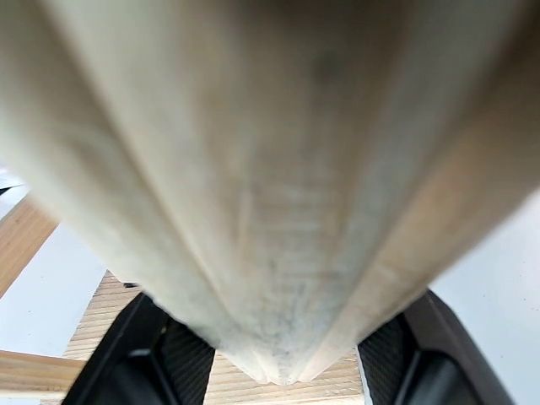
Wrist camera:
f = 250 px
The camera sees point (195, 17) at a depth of 3 centimetres.
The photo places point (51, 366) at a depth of 12 centimetres.
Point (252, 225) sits 4 centimetres from the camera.
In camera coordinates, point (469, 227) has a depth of 4 centimetres.
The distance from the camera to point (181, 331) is 6 centimetres.
